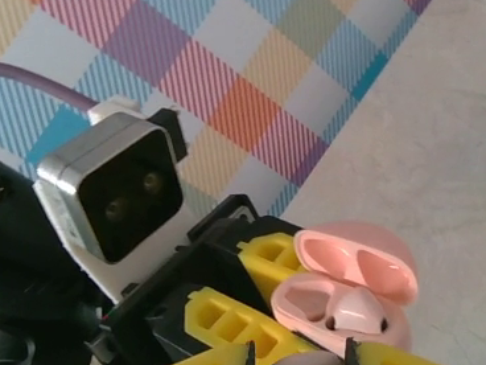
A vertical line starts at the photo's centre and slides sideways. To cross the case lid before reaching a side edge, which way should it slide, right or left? Right
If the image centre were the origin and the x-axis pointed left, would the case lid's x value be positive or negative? Negative
